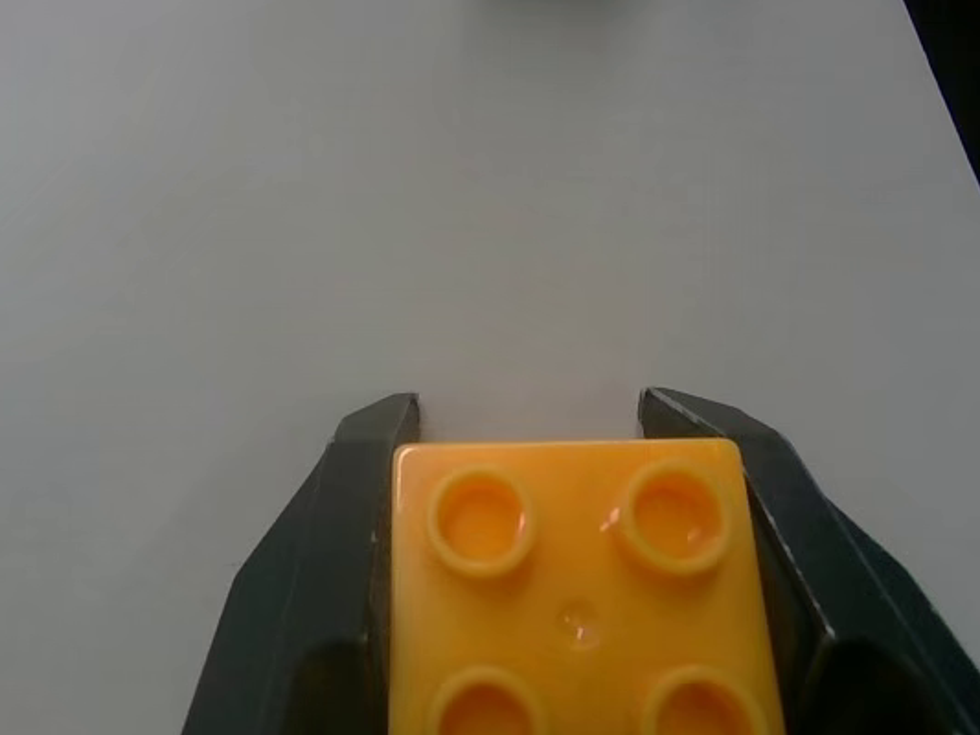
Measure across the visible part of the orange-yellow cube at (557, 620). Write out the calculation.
True size: about 3.3 cm
Edge pixels: (392, 620), (763, 620)
Size in the image = 763 - 392 = 371 px
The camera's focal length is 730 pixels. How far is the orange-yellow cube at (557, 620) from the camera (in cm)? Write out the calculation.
Distance = focal length * true size / size in the image = 730 * 3.3 / 371 = 6.5 cm
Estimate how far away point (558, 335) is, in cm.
10.8
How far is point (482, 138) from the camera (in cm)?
12.1
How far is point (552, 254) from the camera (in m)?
0.113
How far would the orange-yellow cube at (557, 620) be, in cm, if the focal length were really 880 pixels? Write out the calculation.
Distance = focal length * true size / size in the image = 880 * 3.3 / 371 = 7.8 cm
